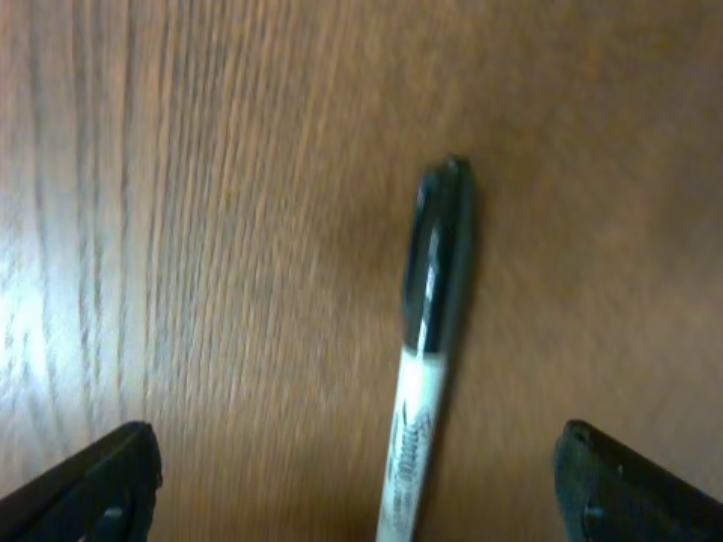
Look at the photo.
camera depth of the spot at x=252, y=392 (m) = 0.145
sensor-to-spot at x=201, y=97 distance (m) = 0.117
the spot at x=167, y=65 to the spot at x=76, y=396 straight line (m) = 0.098
the spot at x=167, y=65 distance from lens (m) = 0.114
nearest pick (the spot at x=280, y=271, the spot at x=169, y=24) = spot at x=169, y=24
